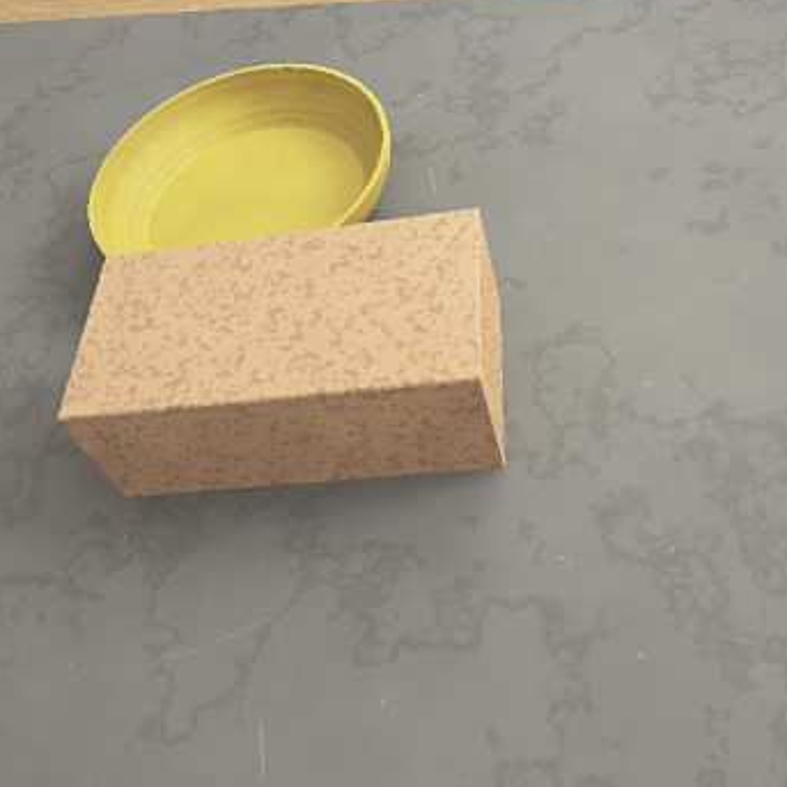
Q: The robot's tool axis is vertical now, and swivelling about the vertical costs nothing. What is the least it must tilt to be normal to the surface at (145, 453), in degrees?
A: 90
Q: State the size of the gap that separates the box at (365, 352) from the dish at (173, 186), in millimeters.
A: 4
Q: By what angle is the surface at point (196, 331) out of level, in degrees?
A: 0
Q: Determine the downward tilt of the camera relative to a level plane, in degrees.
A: 53
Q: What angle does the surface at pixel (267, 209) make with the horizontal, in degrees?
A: 0
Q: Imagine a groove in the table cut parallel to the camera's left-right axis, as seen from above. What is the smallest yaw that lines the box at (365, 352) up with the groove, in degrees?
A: 3
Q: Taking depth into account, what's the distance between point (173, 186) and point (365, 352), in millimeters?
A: 200
